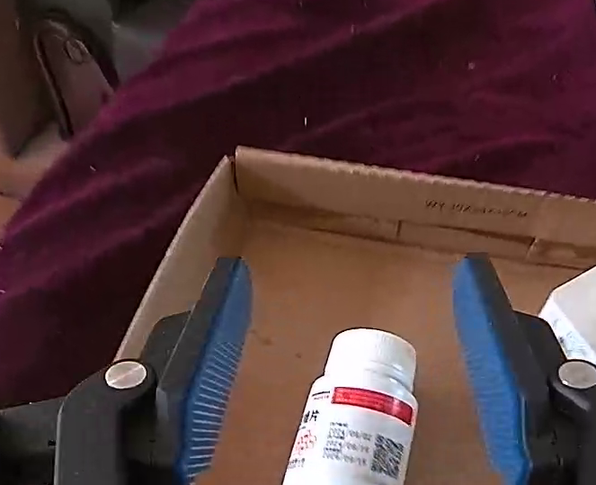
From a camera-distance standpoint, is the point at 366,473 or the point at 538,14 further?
the point at 538,14

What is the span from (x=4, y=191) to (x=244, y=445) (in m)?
0.560

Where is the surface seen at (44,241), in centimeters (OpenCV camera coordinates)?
(-10.9, 0.4, 22.1)

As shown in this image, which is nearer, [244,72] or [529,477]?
[529,477]

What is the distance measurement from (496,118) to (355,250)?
0.387ft

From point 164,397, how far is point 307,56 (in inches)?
9.53

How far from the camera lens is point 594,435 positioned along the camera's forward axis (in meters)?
0.064

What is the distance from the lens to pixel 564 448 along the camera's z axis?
0.217 ft

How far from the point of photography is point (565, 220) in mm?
198

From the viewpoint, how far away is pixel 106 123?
0.262m

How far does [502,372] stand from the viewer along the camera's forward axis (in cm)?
8.0

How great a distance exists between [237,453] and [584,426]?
0.133 m

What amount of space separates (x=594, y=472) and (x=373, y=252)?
0.171 metres

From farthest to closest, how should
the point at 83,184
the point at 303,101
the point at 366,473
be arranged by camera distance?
the point at 303,101 > the point at 83,184 > the point at 366,473

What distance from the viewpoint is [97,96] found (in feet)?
3.862

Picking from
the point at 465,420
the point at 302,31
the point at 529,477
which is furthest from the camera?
the point at 302,31

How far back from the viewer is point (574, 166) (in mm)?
255

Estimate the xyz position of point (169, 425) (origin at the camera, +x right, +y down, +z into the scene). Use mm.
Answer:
(-18, 26, 75)

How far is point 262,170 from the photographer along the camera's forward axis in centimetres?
21.3

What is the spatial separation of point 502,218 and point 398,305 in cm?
5.3

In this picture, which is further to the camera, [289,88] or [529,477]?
[289,88]

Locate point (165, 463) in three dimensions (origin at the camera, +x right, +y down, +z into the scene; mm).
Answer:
(-18, 30, 69)

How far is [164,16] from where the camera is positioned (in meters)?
1.004
